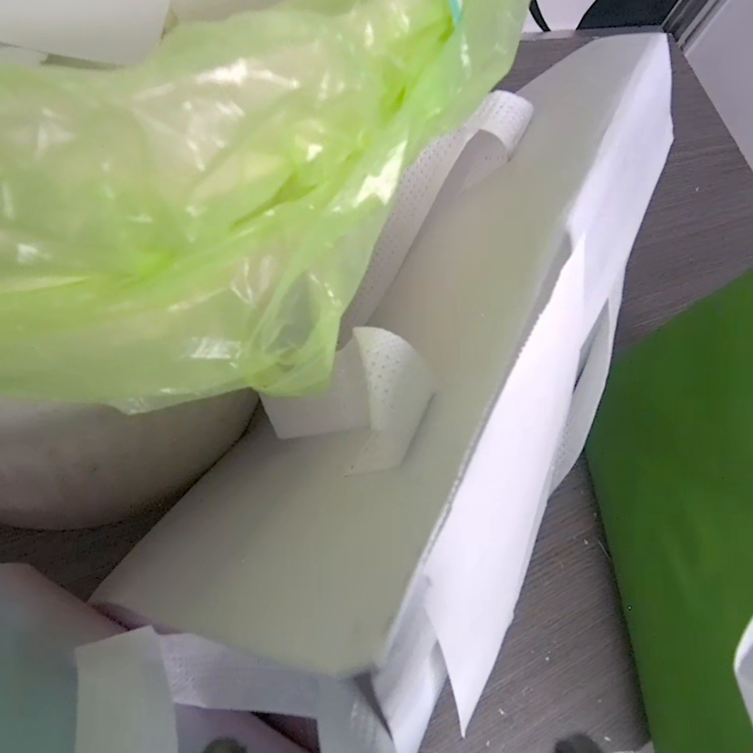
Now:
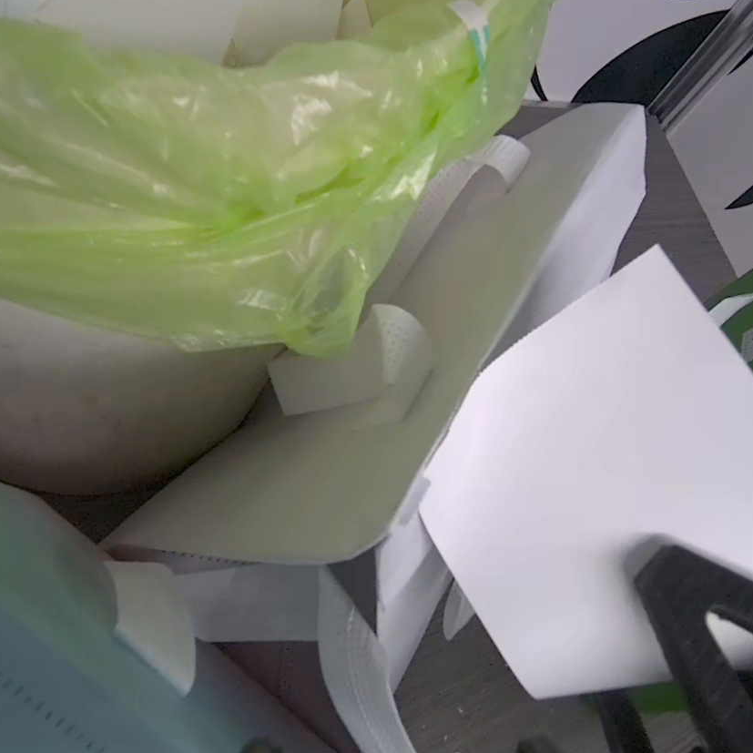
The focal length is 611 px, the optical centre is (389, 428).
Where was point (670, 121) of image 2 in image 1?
[688, 37]
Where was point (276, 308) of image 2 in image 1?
[229, 355]
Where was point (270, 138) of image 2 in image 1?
[162, 165]
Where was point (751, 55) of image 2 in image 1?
out of view
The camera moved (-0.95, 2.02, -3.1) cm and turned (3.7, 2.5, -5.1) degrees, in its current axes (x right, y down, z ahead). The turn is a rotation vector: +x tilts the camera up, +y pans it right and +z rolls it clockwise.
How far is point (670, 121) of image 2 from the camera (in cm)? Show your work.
In image 1: (688, 37)
Lens distortion: small, but non-square pixels can throw off triangulation
Depth by eye ≈ 79.9 cm
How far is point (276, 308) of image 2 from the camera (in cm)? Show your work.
In image 1: (229, 355)
Lens distortion: small
Without the rotation = (229, 355) rotated by (-3.7, -2.5, 5.1) degrees = (207, 379)
Parallax in y = 379 - 308 = 71 px
Pixels from centre = 379 - 428 = -49 px
Depth = (focal length * move down - pixels from centre * move ahead) / parallax = (611 * 2.02 - (-49) * (-3.1)) / 71 = (1234.22 - 151.9) / 71 = 1082.32 / 71 = 15.2 cm
